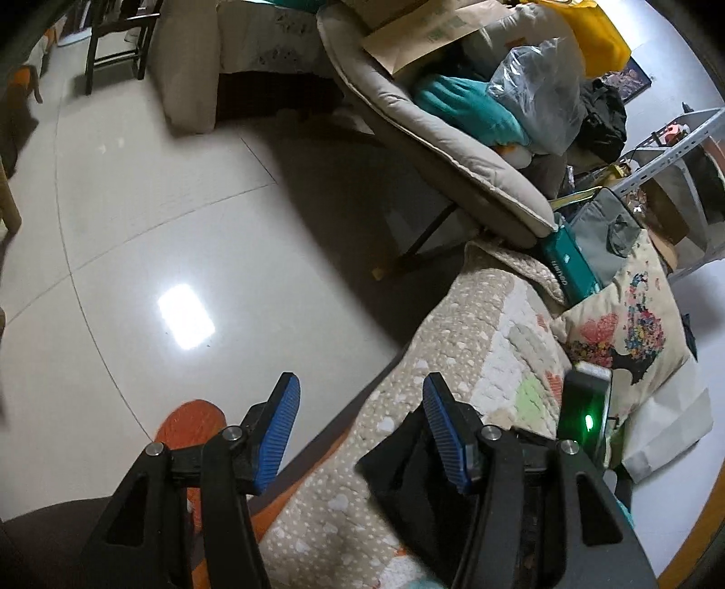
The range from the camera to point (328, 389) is 57.7cm.
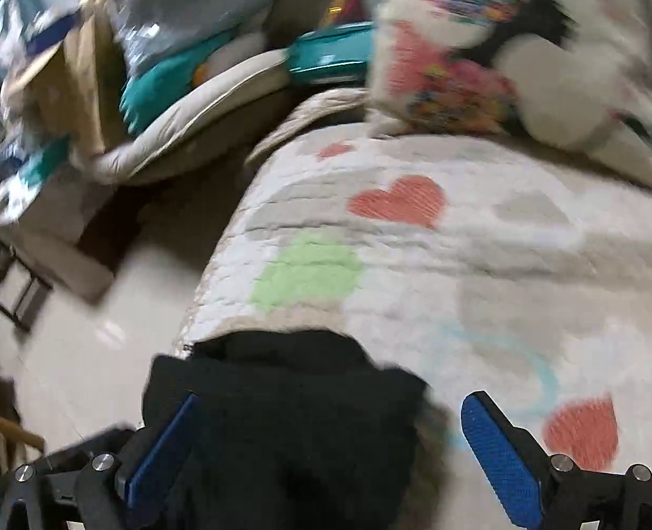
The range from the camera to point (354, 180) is 34.1cm.
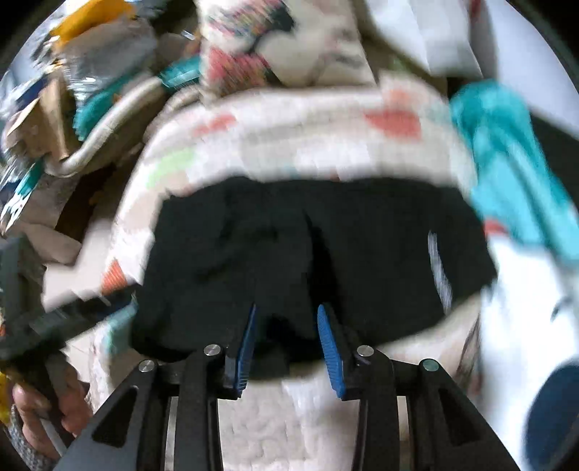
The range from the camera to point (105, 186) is 93.2cm.
